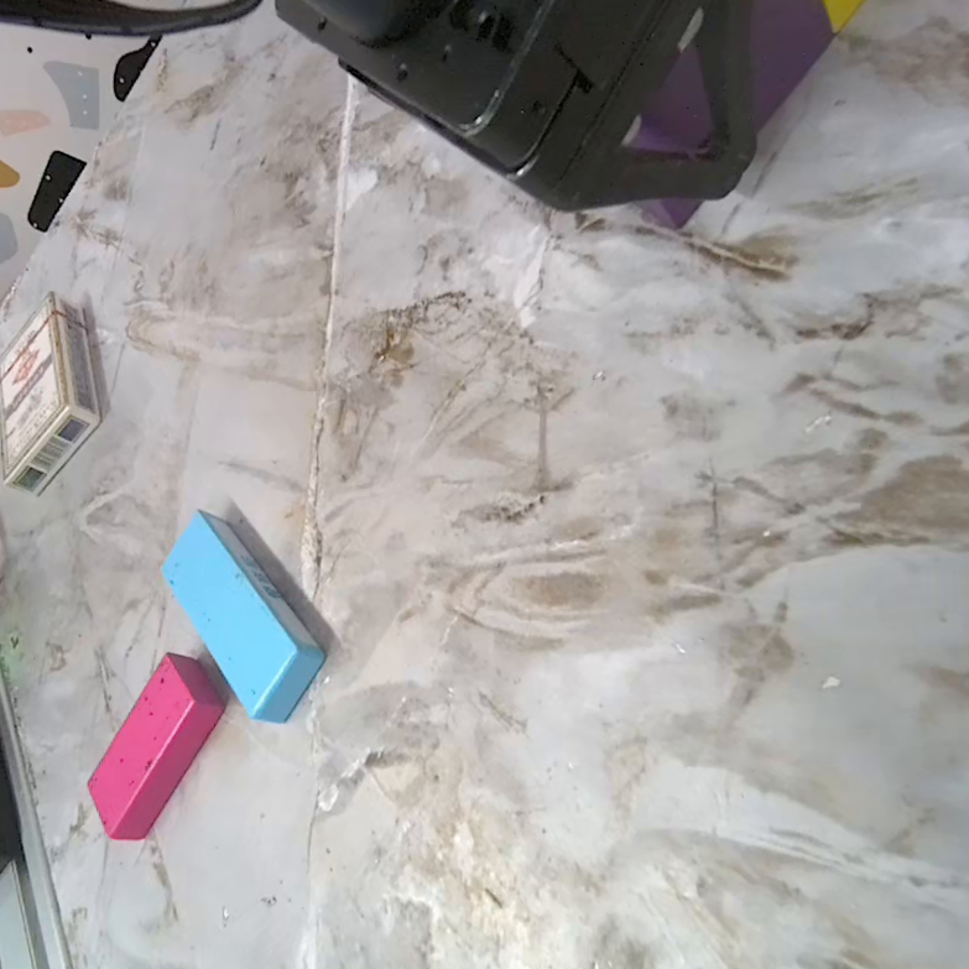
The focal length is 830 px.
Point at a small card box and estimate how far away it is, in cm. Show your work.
Location: (47, 409)
Endpoints: (48, 295), (48, 484)
Apparent size = 484 - 295 = 189 px
Actual size ≈ 9.8 cm
Depth = focal length · actual size / apparent size = 830 · 9.8 / 189 = 43.0 cm
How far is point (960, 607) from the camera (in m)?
0.174
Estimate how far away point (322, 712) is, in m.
0.275
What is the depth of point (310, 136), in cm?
37.1
